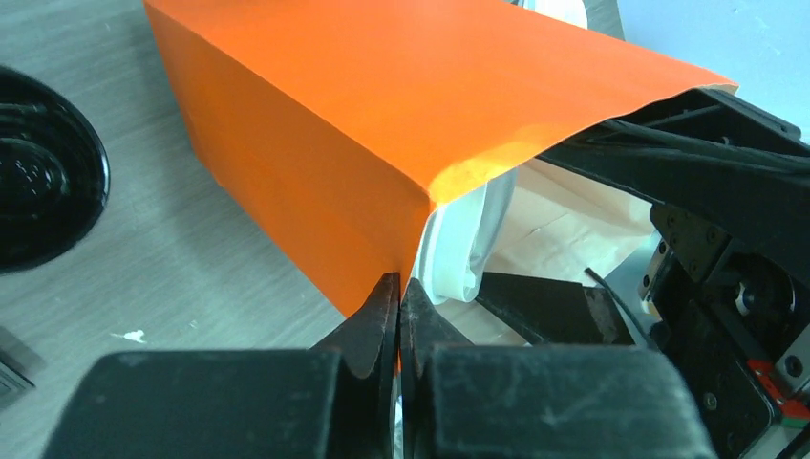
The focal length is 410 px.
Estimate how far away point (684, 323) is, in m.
0.16
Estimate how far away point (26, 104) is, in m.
0.20
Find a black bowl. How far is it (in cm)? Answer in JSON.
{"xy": [54, 169], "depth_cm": 25.0}
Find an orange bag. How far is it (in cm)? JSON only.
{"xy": [364, 104], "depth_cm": 13.8}
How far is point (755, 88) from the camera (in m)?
0.63
